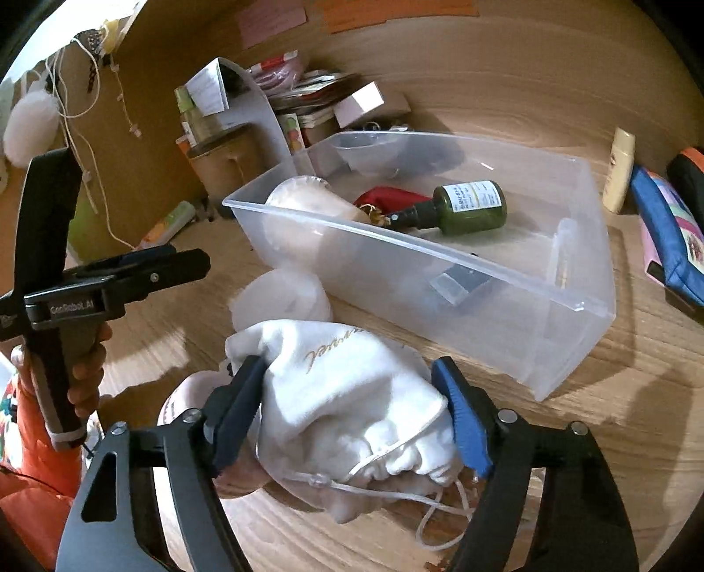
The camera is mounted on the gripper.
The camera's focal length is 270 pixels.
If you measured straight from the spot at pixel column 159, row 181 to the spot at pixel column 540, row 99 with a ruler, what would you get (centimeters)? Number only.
57.2
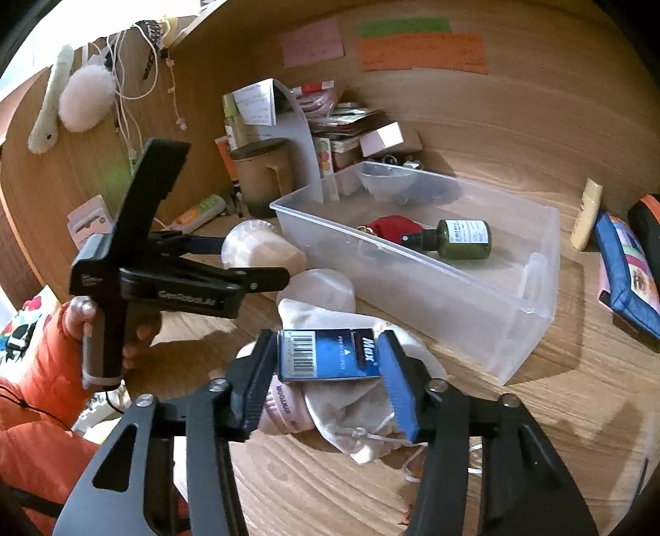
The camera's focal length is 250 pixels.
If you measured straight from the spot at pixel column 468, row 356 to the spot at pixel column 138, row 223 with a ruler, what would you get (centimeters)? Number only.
24.5
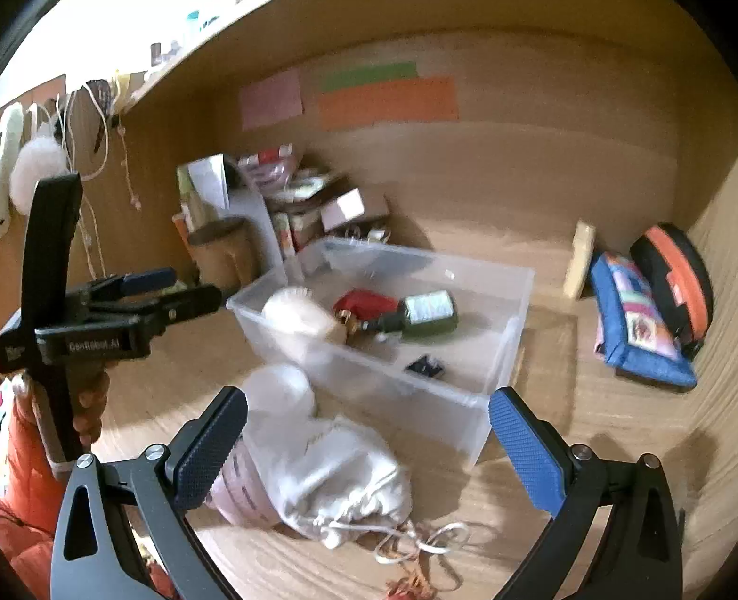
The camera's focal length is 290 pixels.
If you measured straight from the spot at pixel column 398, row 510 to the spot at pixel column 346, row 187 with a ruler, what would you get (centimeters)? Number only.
42.9
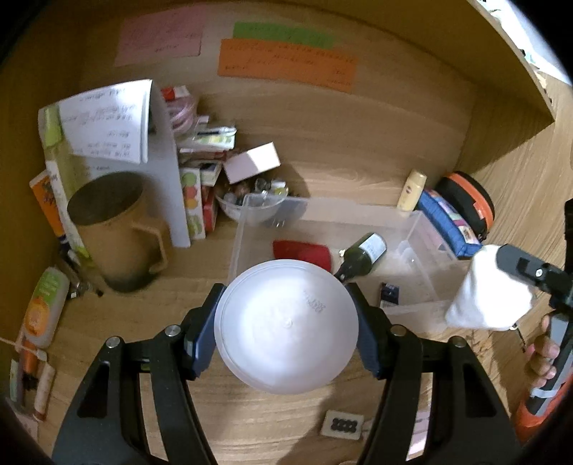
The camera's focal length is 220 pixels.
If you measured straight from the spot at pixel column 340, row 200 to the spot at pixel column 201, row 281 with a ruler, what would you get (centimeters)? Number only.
29.8
